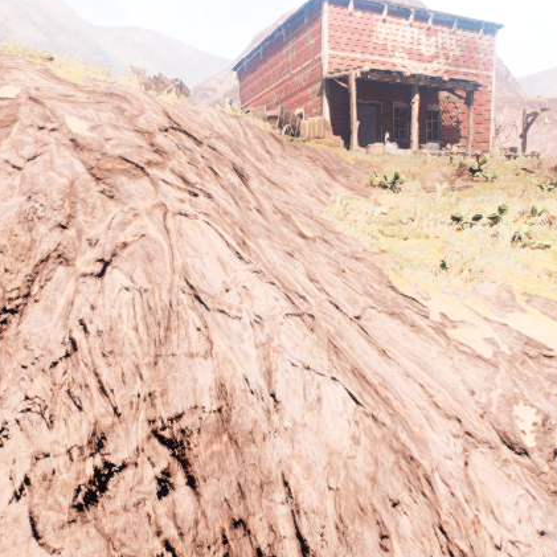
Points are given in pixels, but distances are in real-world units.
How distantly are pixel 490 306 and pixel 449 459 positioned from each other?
7.26ft

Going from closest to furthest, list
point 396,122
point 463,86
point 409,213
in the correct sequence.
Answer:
1. point 409,213
2. point 463,86
3. point 396,122

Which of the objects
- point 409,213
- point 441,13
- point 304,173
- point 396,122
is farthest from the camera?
point 396,122

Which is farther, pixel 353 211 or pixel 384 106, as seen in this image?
pixel 384 106

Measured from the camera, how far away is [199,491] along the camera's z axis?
2.16m

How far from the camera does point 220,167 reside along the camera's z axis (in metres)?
4.41

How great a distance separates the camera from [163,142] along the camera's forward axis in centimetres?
403

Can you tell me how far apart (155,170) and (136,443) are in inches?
86.4

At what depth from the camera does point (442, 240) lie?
593 cm

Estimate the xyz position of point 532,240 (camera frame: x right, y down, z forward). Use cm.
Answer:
(316, -46, 581)

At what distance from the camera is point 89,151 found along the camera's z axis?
3216 mm

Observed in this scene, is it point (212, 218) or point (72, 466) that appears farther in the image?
point (212, 218)

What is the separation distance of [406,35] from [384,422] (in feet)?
69.0

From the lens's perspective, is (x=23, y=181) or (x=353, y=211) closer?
(x=23, y=181)

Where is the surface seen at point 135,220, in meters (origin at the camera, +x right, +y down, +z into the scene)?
(-0.99, -0.40, 2.83)

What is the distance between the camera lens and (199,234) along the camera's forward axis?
3077 millimetres

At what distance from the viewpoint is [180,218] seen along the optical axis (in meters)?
3.07

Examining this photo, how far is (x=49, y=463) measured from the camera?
2089 mm

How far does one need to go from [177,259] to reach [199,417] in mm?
1041

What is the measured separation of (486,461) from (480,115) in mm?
23214

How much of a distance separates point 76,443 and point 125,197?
5.50ft

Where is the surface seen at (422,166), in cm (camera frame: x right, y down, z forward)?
(378, -298, 1212)

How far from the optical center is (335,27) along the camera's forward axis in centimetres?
1796
